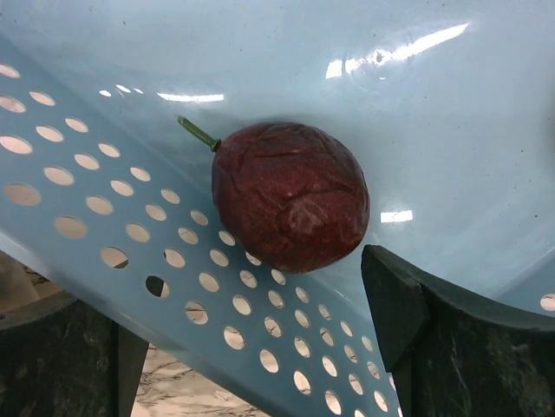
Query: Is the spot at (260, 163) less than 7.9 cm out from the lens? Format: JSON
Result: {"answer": false}
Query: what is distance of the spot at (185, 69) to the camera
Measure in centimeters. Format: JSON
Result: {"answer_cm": 14.3}
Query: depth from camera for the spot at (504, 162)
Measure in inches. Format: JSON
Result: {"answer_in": 6.1}
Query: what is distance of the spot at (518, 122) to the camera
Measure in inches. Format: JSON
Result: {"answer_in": 5.8}
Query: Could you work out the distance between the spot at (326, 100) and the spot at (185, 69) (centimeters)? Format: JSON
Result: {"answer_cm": 6.1}
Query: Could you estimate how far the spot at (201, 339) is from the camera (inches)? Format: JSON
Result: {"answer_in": 4.0}
